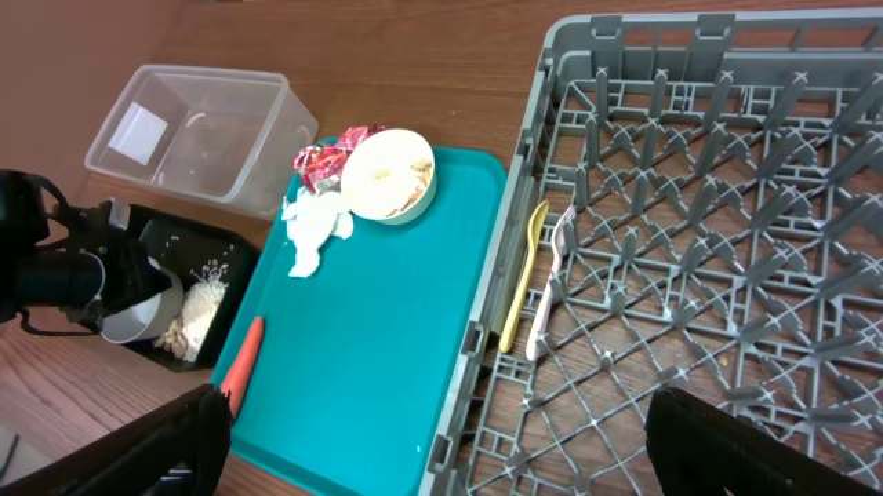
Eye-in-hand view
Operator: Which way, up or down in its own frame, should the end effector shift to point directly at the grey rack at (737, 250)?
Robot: down
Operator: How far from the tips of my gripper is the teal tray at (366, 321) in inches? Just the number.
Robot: 17.1
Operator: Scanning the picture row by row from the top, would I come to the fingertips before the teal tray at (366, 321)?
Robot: no
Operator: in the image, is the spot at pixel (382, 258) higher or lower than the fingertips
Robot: higher
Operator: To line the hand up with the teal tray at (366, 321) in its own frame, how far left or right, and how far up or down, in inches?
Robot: left by 3.4; down by 8.8
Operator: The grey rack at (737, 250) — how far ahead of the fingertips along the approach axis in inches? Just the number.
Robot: 12.0
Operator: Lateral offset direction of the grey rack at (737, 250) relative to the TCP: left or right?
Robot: right
